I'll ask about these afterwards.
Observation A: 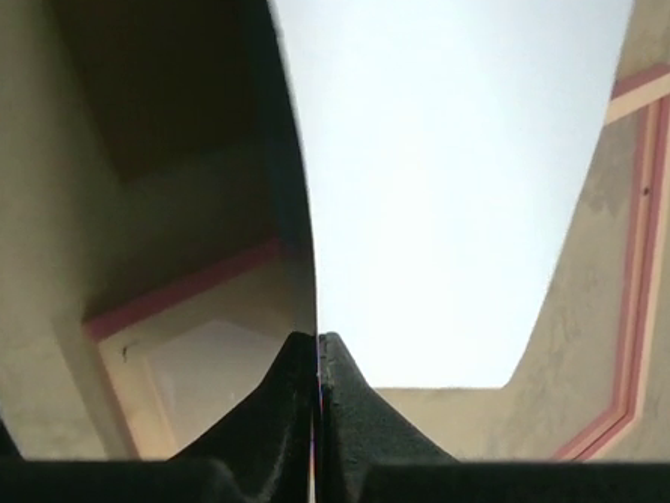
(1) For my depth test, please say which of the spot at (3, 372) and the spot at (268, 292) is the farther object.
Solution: the spot at (268, 292)
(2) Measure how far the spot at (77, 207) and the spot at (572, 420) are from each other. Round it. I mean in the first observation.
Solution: 19 in
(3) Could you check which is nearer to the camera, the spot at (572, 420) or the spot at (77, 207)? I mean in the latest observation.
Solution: the spot at (77, 207)
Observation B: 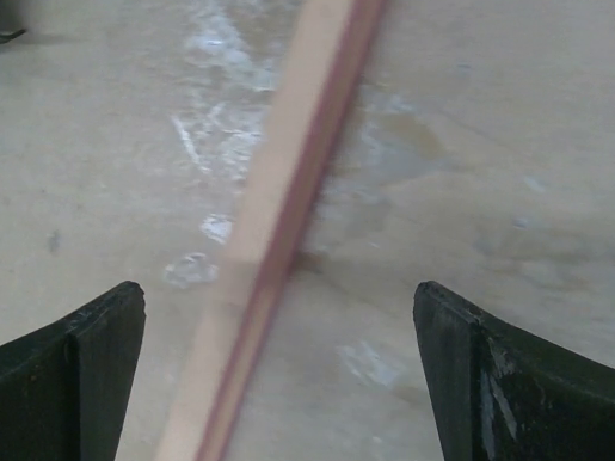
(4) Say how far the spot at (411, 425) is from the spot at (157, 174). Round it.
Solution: 5 in
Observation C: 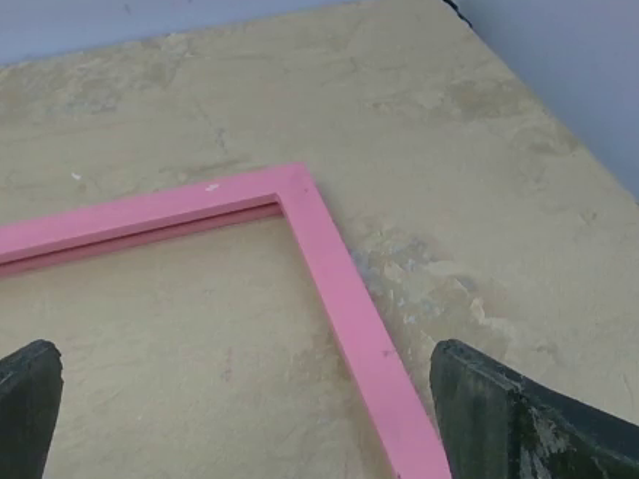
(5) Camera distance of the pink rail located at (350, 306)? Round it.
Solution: 11 in
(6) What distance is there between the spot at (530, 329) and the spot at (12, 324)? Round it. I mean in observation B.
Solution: 8 in
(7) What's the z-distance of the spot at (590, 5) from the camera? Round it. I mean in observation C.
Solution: 16 in
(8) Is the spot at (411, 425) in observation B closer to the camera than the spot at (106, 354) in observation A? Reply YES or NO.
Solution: YES
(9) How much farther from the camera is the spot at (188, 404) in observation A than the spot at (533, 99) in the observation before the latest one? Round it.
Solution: 6 in
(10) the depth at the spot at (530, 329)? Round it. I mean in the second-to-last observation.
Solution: 7 in
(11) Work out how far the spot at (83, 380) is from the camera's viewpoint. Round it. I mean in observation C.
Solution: 10 in
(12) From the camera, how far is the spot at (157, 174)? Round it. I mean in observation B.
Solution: 8 in
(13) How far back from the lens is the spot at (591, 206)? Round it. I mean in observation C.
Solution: 14 in
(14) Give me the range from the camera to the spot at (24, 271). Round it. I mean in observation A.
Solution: 10 in
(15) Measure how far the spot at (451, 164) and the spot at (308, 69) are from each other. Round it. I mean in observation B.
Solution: 2 in
